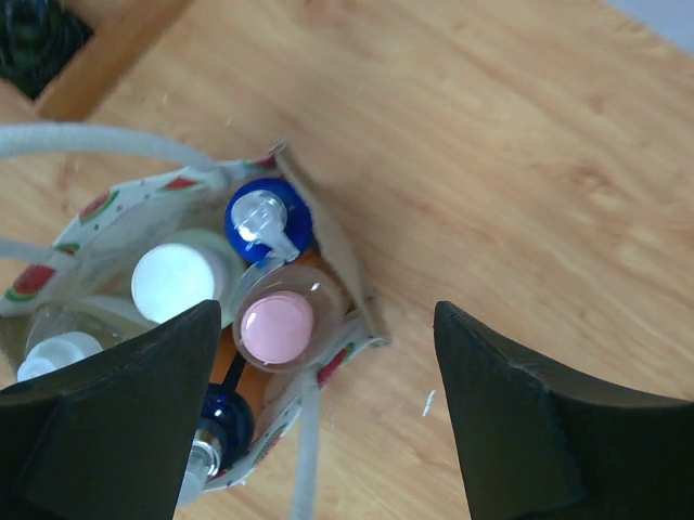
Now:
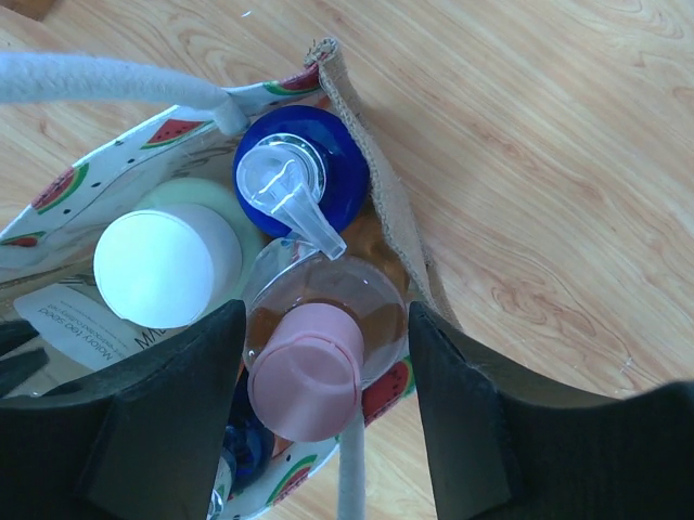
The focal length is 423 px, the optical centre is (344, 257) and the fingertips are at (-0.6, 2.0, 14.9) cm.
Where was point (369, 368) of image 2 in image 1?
[315, 337]
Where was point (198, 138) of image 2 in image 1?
[196, 191]
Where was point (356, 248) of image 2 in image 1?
[308, 263]
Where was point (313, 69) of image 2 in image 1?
[273, 154]
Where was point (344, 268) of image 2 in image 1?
[300, 270]
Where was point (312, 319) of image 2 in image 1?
[279, 294]
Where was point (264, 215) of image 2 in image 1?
[246, 242]
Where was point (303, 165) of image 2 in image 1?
[271, 208]
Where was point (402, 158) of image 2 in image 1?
[348, 220]
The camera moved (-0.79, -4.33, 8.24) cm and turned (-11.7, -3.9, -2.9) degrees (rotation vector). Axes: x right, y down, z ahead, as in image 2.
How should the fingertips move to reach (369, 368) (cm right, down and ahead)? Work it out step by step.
Match in image 1: (315, 337)
Lens distortion: small
Corrected for the turn = (315, 337) rotated by (11.7, 3.9, 2.9) degrees = (342, 249)
Shift in y = 249 − 368 = -119 px
Pixels from centre = 249 − 257 = -8 px
Depth = (focal length × move down − pixels from centre × move ahead) ÷ shift = (423 × (-4.33) − (-8) × 8.24) ÷ (-119) = (-1831.59 − (-65.92)) ÷ (-119) = -1765.67 ÷ (-119) = 14.8 cm
Right of the camera = (x − centre x) × depth ÷ focal length = (369 − 344) × 14.8 ÷ 423 = 0.9 cm
Down from the camera = (y − centre y) × depth ÷ focal length = (368 − 257) × 14.8 ÷ 423 = 3.9 cm
From the fingertips = (right, down, depth) − fingertips = (0.9, 3.9, 14.8) − (-0.6, 2.0, 14.9) = (1.5, 1.9, -0.1) cm
Would closing now pinch that exact spot? maybe
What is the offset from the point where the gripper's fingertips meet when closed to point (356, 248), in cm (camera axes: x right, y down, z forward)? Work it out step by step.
Match in image 1: (308, 263)
Lens distortion: small
Corrected for the turn = (308, 263) rotated by (11.7, 3.9, 2.9) degrees = (339, 175)
Shift in y = 175 − 248 = -73 px
Pixels from centre = 175 − 257 = -82 px
Depth = (focal length × move down − pixels from centre × move ahead) ÷ shift = (423 × (-4.33) − (-82) × 8.24) ÷ (-73) = (-1831.59 − (-675.68)) ÷ (-73) = -1155.91 ÷ (-73) = 15.8 cm
Right of the camera = (x − centre x) × depth ÷ focal length = (356 − 344) × 15.8 ÷ 423 = 0.4 cm
Down from the camera = (y − centre y) × depth ÷ focal length = (248 − 257) × 15.8 ÷ 423 = -0.3 cm
From the fingertips = (right, down, depth) − fingertips = (0.4, -0.3, 15.8) − (-0.6, 2.0, 14.9) = (1.0, -2.3, 0.9) cm
Would closing now pinch that exact spot? no
